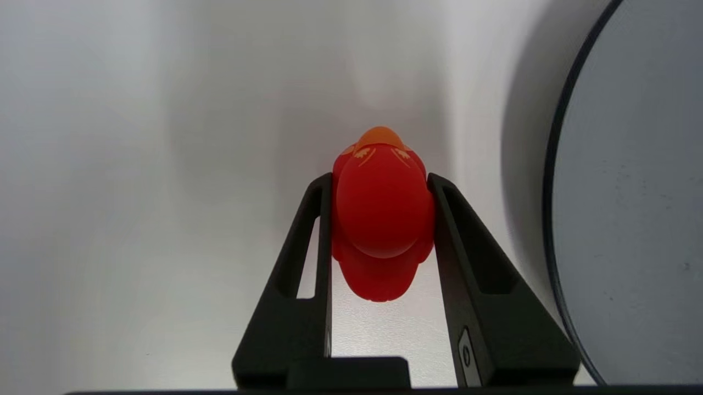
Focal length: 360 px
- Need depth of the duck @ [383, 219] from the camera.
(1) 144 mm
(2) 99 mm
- 2
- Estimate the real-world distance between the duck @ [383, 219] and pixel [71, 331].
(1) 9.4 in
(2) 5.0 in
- 2
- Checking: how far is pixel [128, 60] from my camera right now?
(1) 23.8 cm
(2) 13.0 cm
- 2
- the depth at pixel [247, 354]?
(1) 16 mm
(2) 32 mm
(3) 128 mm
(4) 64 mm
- 4
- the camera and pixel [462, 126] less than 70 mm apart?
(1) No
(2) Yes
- 1
